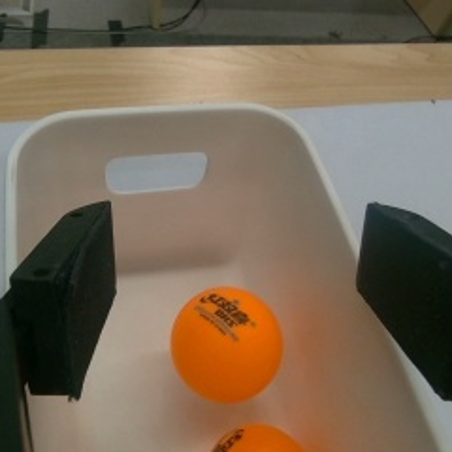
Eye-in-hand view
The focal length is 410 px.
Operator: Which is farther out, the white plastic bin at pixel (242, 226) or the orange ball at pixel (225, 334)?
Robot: white plastic bin
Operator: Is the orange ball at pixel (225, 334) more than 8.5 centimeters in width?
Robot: no
